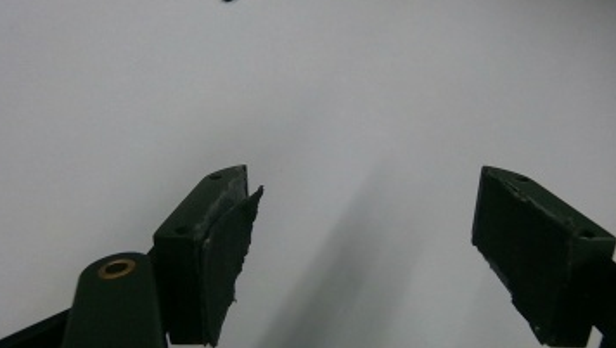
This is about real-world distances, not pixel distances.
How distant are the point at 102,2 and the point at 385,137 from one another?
0.627 ft

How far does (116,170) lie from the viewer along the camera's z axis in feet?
0.600

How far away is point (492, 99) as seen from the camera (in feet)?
0.719

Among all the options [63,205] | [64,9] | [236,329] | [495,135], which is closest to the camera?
[236,329]

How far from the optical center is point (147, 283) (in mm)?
65

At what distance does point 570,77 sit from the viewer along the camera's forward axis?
0.233m

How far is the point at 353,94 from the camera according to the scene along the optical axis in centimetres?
21.4

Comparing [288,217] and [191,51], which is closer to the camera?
[288,217]

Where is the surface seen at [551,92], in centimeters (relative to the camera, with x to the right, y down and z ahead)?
(15.3, -5.1, 22.5)

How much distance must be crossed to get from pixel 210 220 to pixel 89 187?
0.425ft

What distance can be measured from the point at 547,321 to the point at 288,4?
23.2 centimetres

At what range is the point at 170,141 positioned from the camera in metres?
0.192

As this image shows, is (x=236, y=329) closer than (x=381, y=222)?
Yes

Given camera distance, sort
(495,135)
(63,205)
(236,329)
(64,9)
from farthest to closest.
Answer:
(64,9), (495,135), (63,205), (236,329)

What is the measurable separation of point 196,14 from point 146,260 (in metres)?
0.205

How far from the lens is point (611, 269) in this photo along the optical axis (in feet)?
0.215

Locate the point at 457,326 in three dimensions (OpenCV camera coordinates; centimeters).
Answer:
(6.4, 6.5, 15.7)

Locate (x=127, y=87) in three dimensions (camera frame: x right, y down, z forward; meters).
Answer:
(-0.097, -0.047, 0.206)

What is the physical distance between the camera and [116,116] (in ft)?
0.647

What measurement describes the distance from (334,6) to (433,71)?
0.080 metres

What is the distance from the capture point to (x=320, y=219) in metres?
0.177

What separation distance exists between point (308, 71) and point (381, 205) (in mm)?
91
